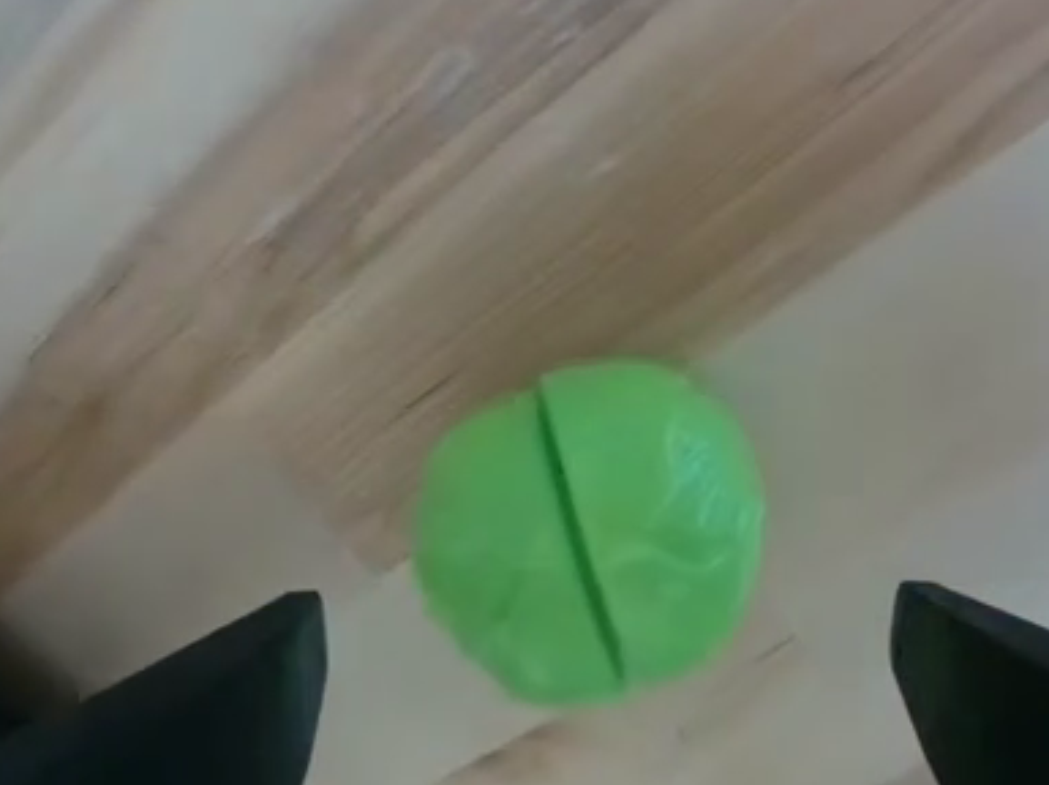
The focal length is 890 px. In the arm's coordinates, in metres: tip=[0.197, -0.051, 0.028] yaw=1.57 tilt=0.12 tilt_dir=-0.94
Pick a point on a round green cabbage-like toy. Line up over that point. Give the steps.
Round green cabbage-like toy: at (589, 500)
Where the gripper would land: (606, 593)
Offset right in the picture ≈ -0.002 m
Offset up in the picture ≈ 0.012 m
Picture right, in the arm's axes = (cos(yaw), sin(yaw)) = (cos(1.57), sin(1.57)) = (0.001, 1.000)
Picture up, in the arm's axes = (-sin(yaw), cos(yaw)) = (-1.000, 0.001)
Move = offset right × picture right + offset up × picture up = -0.002 × (0.001, 1.000) + 0.012 × (-1.000, 0.001) = (-0.012, -0.002) m
Target = tip + move = (0.197, -0.051) + (-0.012, -0.002) = (0.185, -0.053) m
Length of the move = √((-0.012)² + (-0.002)²) = 0.012 m
Lined up already (within 0.02 m)? 0.012 < 0.02, so yes
